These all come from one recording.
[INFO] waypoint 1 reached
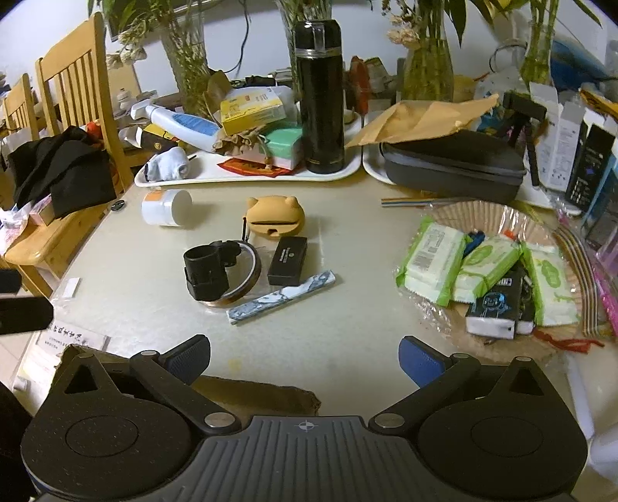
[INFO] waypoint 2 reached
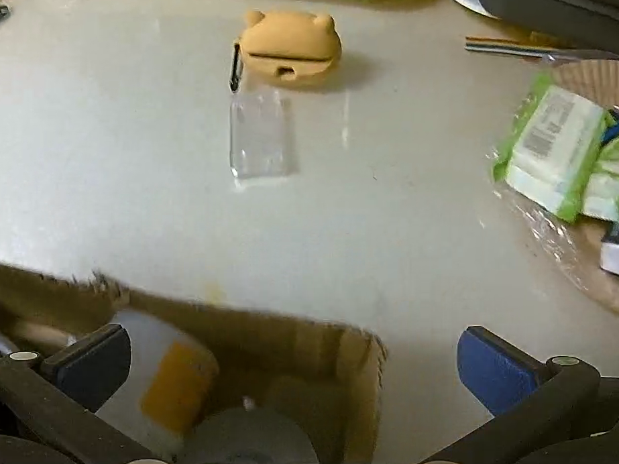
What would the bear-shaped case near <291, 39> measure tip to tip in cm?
7
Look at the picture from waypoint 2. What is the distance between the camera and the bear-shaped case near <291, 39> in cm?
32
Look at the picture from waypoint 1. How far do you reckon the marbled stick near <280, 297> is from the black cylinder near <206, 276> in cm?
8
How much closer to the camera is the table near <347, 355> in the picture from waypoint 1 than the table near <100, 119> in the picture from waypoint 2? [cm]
9
